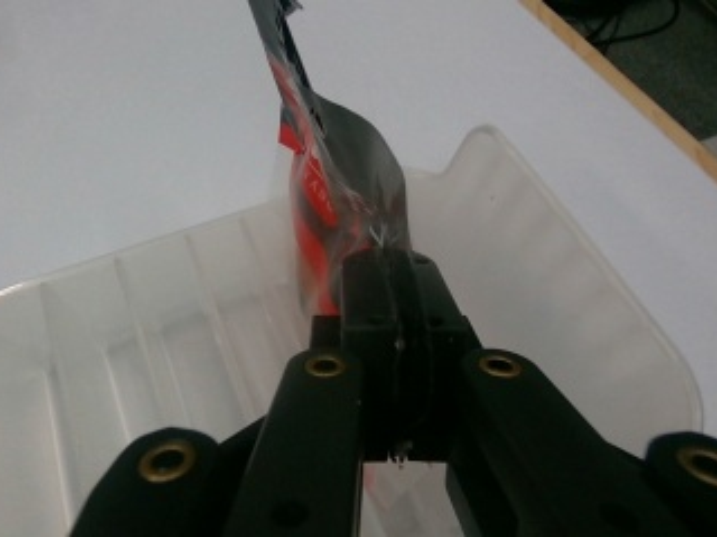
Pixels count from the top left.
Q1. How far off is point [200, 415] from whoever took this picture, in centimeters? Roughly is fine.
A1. about 21 centimeters

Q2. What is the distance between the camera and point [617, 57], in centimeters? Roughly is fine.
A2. about 139 centimeters

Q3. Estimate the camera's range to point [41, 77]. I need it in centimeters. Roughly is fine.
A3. about 30 centimeters

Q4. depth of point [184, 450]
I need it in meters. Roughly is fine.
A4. about 0.06 meters

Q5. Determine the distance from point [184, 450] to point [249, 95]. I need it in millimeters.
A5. about 283 millimeters

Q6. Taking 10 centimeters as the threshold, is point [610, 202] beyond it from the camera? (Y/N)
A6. Y

